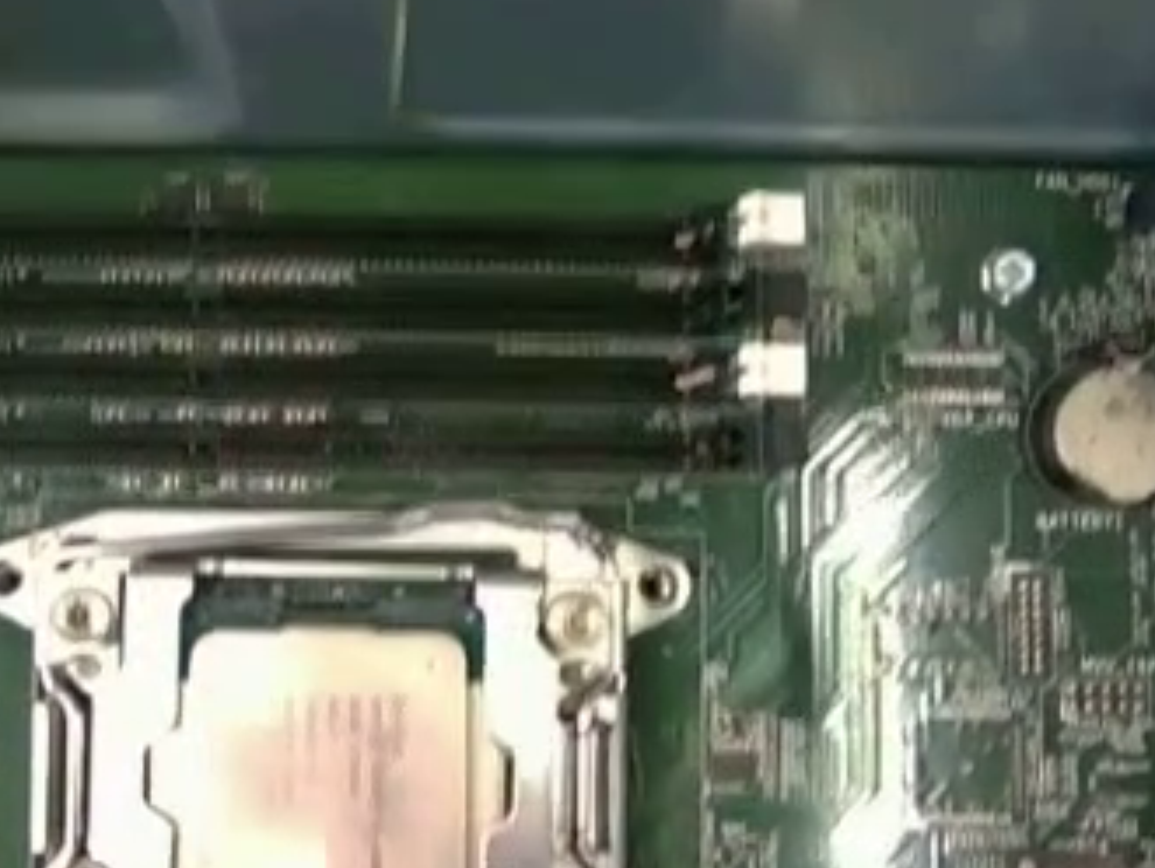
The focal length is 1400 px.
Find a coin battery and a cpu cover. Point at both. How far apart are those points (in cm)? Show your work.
Coin battery: at (1107, 428), depth: about 19.7 cm
Cpu cover: at (586, 705), depth: about 19.4 cm
Gap in the image plane: about 8.5 cm
Depth gap = 19.7 - 19.4 = 0.3 cm
Distance = sqrt(gap in the image plane^2 + depth gap^2) = sqrt(8.5^2 + 0.3^2) = 8.5 cm
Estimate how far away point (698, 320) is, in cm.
19.8
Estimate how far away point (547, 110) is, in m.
0.192
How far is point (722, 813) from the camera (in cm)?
19.9
